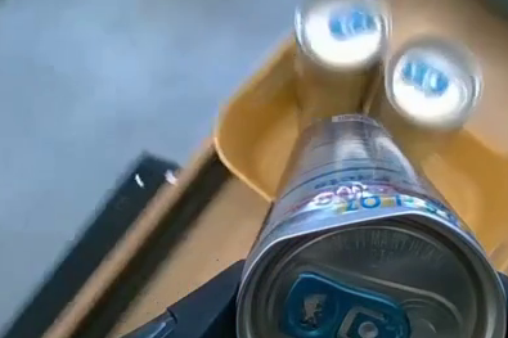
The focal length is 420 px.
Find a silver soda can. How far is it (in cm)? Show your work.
Location: (342, 17)
Endpoints: (296, 54), (384, 52)
Apparent size = sqrt((384 - 296)^2 + (54 - 52)^2) = 88 px
Physical size ≈ 4.7 cm
Distance from the camera = focal length * physical size / apparent size = 420 * 4.7 / 88 = 22.4 cm
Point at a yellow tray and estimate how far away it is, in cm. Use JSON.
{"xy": [494, 184], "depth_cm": 31.9}
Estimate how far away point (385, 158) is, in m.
0.113
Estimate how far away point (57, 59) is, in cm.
129.3
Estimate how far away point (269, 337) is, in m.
0.085
